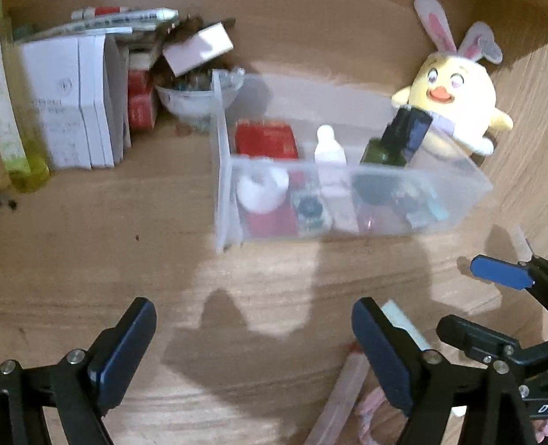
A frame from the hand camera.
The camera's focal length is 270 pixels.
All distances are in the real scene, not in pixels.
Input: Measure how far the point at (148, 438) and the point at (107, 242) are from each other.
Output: Best guess: 13.9 cm.
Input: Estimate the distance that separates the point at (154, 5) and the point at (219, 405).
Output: roughly 40.7 cm
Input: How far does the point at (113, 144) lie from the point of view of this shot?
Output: Depth: 21.2 cm.
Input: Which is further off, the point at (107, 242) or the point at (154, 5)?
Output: The farther one is the point at (154, 5).
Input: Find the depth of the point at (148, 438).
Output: Its depth is about 9.7 cm.
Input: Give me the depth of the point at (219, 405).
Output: Estimated at 12.0 cm.
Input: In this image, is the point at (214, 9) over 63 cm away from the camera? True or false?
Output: false
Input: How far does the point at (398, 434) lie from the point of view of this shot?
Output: Roughly 11.6 cm from the viewpoint.
